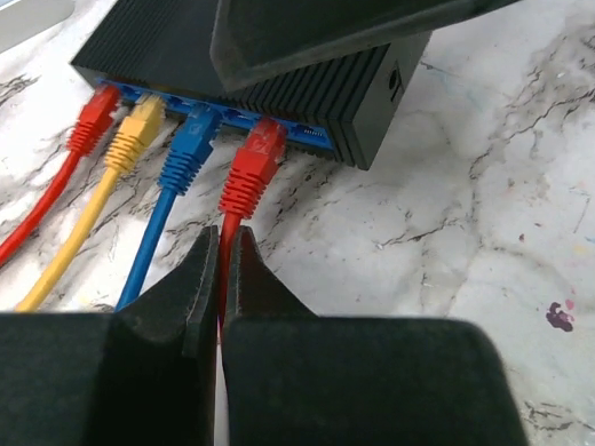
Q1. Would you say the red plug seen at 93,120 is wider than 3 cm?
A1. No

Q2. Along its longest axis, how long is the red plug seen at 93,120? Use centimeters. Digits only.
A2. 3.2

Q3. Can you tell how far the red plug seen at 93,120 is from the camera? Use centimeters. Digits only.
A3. 18.8

